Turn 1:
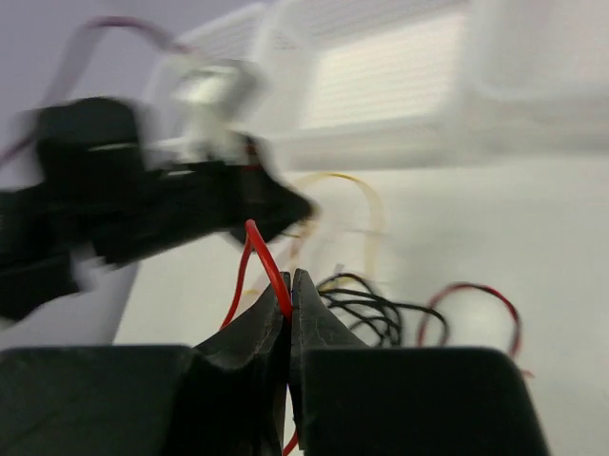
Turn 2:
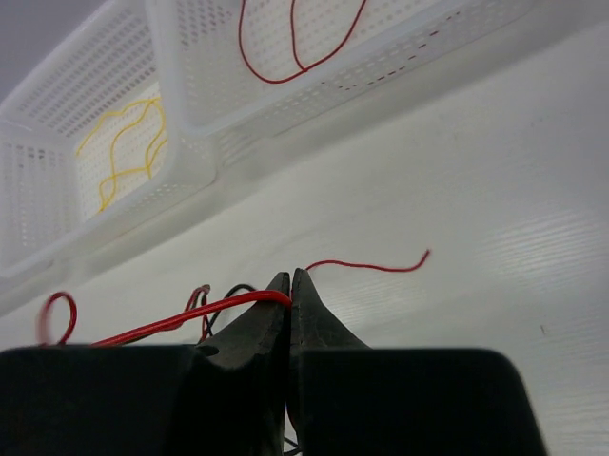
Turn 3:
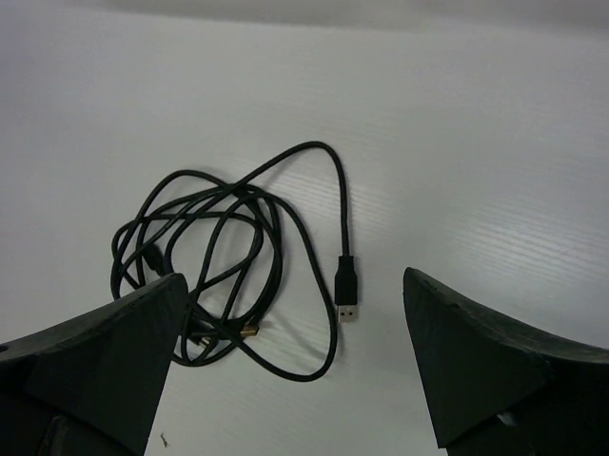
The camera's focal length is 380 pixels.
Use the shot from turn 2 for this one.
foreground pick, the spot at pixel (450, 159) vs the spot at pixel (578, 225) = the spot at pixel (578, 225)
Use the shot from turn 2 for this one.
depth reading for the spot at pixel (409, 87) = 35.9 cm
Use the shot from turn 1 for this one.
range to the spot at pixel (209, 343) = 7.8 cm
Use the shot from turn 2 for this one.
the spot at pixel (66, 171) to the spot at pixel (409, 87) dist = 53.2 cm
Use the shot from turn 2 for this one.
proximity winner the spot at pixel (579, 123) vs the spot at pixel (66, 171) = the spot at pixel (579, 123)
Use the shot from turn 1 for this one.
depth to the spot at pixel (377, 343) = 44.2 cm
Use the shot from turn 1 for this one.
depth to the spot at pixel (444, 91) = 48.6 cm
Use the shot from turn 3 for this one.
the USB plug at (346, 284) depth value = 27.1 cm
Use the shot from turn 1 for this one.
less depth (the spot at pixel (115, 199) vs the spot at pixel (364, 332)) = the spot at pixel (115, 199)
